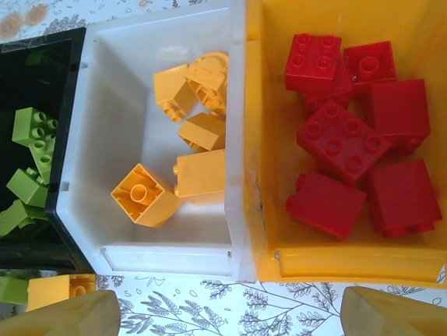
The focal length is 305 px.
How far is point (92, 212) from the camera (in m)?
0.21
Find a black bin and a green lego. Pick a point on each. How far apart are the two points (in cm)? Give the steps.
Black bin: at (6, 86), depth ≈ 27.3 cm
Green lego: at (2, 288), depth ≈ 24.9 cm
Gap across the image ≈ 17.6 cm
Depth gap = 27.3 - 24.9 = 2.4 cm
Distance = √(gap across the image² + depth gap²) = √(17.6² + 2.4²) = 17.8 cm
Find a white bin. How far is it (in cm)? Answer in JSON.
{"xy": [123, 94], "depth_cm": 24.9}
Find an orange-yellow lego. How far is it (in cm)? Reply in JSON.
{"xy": [57, 288], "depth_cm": 23.3}
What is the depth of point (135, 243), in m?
0.21
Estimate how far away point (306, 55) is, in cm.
19.7
